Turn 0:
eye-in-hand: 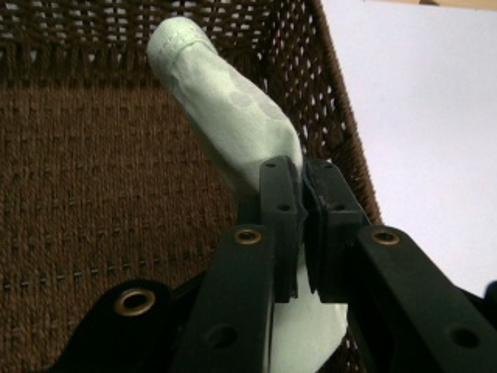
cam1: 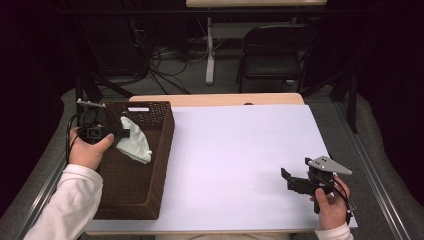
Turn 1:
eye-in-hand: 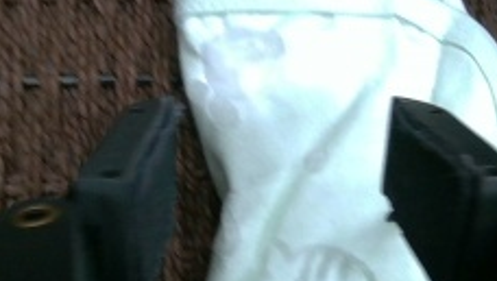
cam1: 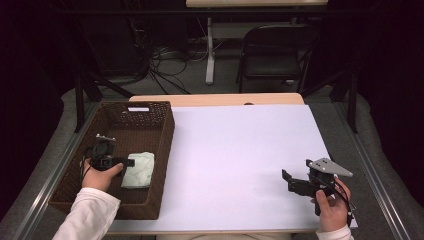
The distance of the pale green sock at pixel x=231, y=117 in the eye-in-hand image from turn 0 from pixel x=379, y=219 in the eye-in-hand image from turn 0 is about 11.5 cm.
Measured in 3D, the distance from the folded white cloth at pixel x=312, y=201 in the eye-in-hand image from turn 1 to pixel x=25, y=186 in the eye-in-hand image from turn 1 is 8.0 cm.
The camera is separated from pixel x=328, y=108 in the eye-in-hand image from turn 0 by 21.9 cm.
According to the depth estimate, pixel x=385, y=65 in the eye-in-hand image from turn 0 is 39.1 cm from the camera.
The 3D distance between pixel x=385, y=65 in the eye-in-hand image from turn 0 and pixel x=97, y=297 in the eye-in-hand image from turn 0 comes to 37.9 cm.
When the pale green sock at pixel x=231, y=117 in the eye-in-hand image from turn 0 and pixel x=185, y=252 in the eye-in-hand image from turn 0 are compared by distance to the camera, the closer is the pale green sock at pixel x=231, y=117 in the eye-in-hand image from turn 0.
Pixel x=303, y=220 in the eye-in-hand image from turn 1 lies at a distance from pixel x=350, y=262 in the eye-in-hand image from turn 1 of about 1.6 cm.
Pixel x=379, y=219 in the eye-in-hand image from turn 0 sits 18.5 cm from the camera.
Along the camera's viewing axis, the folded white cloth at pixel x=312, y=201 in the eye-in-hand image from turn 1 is 12.7 cm out.
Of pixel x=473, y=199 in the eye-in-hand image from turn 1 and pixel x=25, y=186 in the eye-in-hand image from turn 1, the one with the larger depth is pixel x=25, y=186 in the eye-in-hand image from turn 1.
